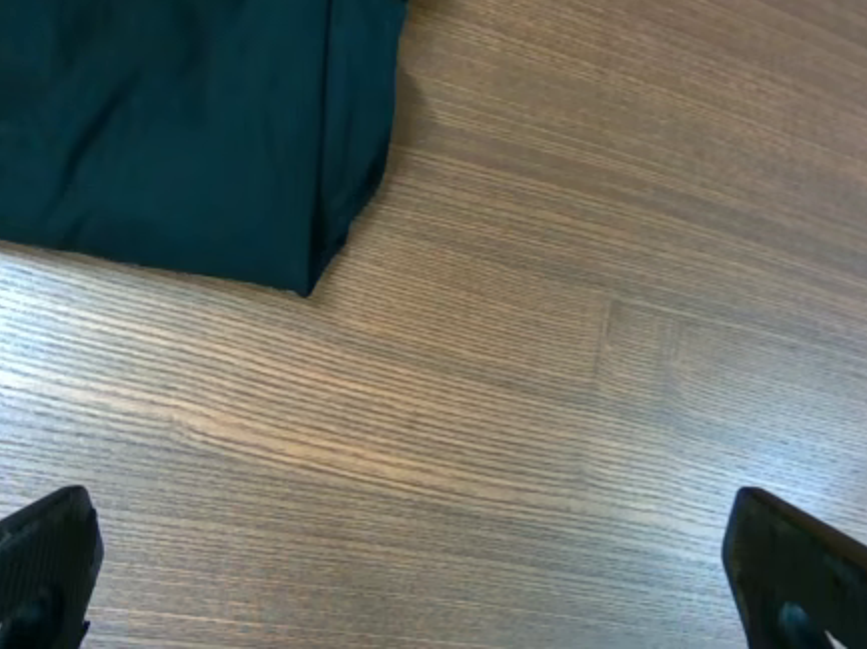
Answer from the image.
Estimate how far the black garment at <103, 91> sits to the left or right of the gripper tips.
Left by 0.102 meters
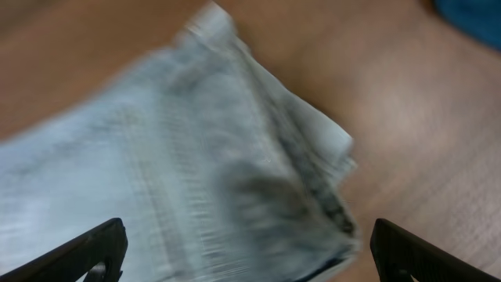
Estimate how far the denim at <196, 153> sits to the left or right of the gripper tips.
Left by 0.051 meters
